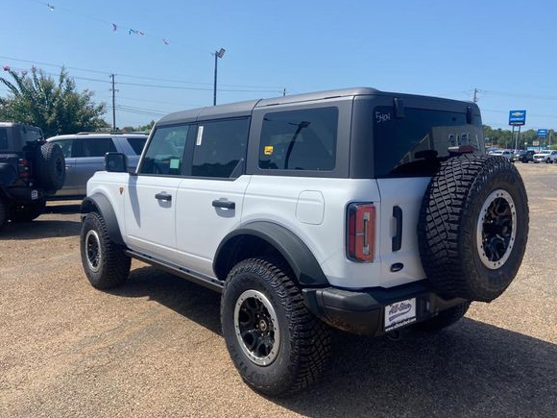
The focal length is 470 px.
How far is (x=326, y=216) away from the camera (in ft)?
8.91

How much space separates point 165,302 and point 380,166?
3.05 metres

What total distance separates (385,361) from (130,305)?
266cm

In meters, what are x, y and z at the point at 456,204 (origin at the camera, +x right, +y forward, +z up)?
(1.02, 2.66, 0.03)

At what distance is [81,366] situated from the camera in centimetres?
350

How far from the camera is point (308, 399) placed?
3047mm

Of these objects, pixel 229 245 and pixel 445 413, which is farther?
pixel 229 245

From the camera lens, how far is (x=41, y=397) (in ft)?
10.1

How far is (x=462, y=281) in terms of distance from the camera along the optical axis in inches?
108

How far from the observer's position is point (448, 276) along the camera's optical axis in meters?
2.76

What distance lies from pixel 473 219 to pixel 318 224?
892 millimetres

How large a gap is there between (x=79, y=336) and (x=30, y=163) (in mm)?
5776

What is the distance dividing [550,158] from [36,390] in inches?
2622

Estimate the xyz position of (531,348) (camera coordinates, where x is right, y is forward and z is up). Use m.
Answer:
(2.08, 3.85, -1.15)

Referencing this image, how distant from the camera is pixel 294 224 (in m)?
2.92

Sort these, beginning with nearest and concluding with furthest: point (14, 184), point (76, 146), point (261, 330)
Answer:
1. point (261, 330)
2. point (14, 184)
3. point (76, 146)

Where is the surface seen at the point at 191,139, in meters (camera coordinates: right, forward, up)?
(-0.76, 4.08, 0.61)

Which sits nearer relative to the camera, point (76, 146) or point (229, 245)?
point (229, 245)

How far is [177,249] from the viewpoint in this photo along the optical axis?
4.08 meters

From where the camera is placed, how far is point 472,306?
190 inches

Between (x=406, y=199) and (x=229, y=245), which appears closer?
(x=406, y=199)

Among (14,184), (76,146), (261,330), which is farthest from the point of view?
(76,146)

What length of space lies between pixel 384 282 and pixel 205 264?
1573 millimetres
